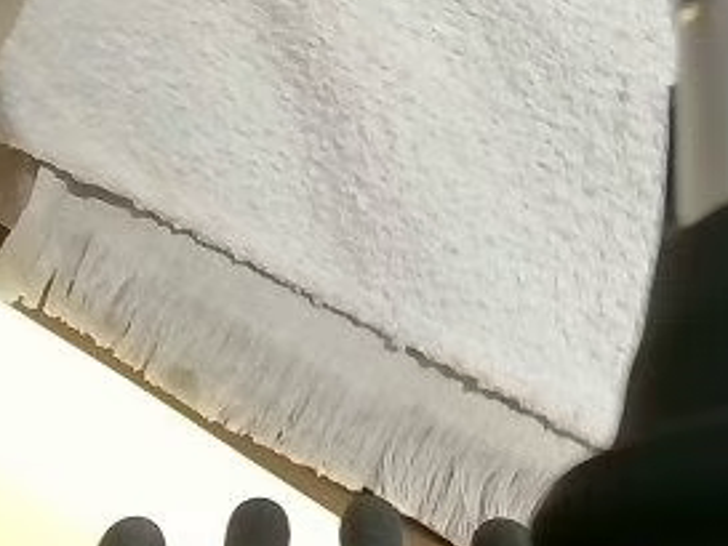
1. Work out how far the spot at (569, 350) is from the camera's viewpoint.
314 millimetres
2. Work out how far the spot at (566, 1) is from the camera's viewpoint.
303 millimetres
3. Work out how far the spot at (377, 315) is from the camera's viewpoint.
318 millimetres
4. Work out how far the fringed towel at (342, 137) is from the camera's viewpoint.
316 millimetres
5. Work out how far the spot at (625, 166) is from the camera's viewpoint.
309 millimetres
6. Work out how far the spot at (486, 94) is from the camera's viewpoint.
311 millimetres
